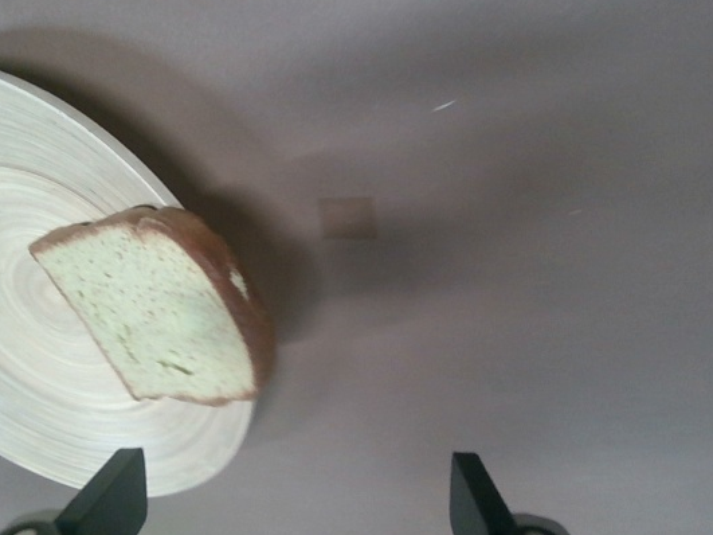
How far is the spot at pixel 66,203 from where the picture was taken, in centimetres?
28.8 centimetres.
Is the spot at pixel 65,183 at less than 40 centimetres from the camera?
Yes.
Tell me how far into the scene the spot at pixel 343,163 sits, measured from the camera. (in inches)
10.0 inches.
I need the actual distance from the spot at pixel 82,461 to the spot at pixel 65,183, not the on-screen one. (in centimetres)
23.1 centimetres.
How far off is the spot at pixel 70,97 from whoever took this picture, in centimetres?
27.2 centimetres.
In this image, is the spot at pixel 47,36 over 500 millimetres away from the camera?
No.
